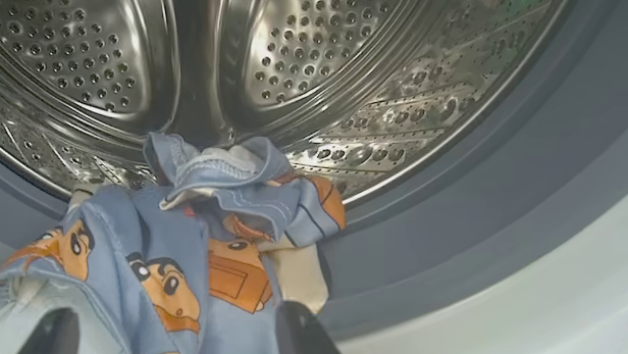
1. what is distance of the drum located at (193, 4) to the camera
44.9 cm
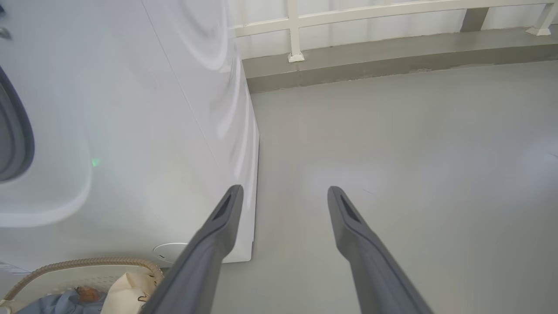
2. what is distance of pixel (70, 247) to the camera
33.5 cm
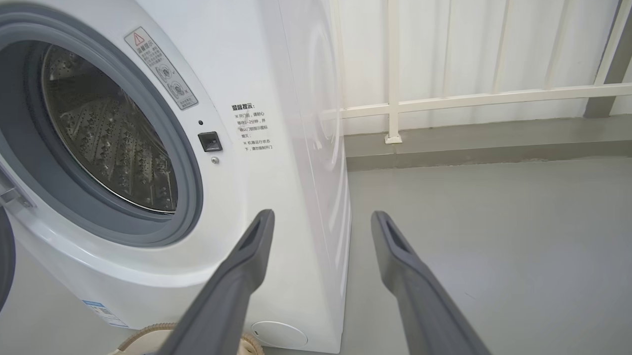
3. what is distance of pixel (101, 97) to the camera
51.7 cm
